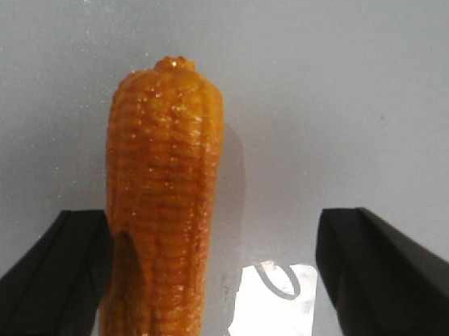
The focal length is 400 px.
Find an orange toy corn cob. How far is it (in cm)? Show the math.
Position in the image: (166, 112)
Opposite edges: (107, 195), (213, 198)
Size in pixels = sqrt((213 - 107)^2 + (198 - 195)^2) = 106 px
True size ≈ 3.8 cm
Distance from the camera = focal length * true size / size in pixels = 400 * 3.8 / 106 = 14.3 cm
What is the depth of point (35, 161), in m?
0.183
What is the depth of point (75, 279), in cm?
8.1
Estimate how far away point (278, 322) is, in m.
0.179
